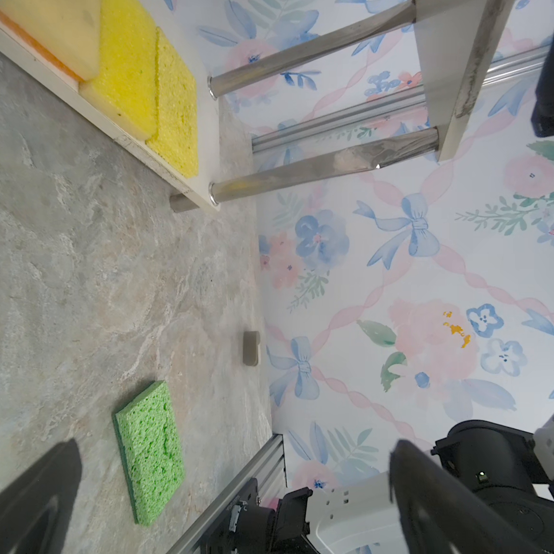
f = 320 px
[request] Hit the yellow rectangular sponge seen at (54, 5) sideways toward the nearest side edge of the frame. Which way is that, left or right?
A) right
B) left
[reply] B)
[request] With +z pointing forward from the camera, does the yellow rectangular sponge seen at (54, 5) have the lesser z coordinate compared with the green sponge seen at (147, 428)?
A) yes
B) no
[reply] A)
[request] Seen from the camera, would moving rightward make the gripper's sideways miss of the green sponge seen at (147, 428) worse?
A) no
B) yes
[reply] B)
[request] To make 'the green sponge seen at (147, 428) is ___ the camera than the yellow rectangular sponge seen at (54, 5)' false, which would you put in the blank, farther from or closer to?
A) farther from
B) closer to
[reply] B)
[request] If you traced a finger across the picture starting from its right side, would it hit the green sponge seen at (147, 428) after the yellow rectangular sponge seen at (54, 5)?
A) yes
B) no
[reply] B)
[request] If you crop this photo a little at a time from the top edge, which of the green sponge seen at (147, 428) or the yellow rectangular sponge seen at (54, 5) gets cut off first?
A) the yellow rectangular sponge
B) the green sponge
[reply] A)
